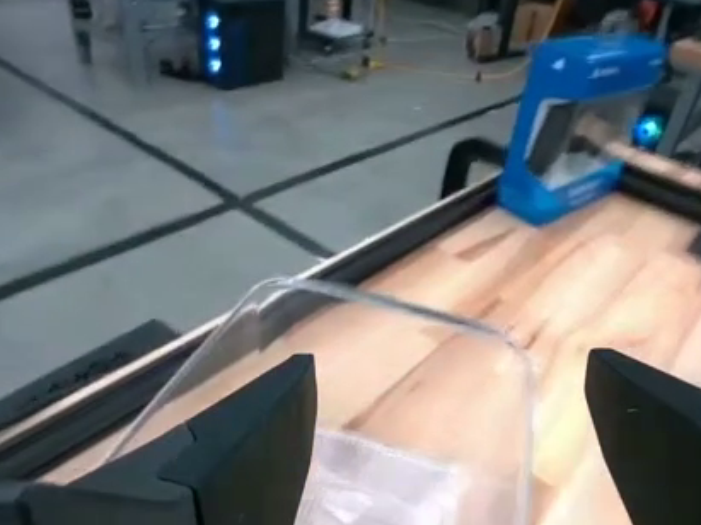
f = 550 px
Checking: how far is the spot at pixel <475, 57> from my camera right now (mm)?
4106 mm from the camera.
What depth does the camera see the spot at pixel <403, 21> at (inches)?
The spot at pixel <403, 21> sits about 197.7 in away.
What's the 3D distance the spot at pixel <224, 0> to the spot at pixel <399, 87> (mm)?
I get 1190 mm.
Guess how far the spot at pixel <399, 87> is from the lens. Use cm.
About 358.9 cm.
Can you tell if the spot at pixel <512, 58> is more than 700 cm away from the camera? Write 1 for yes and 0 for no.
0
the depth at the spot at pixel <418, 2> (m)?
I'd estimate 5.294 m.
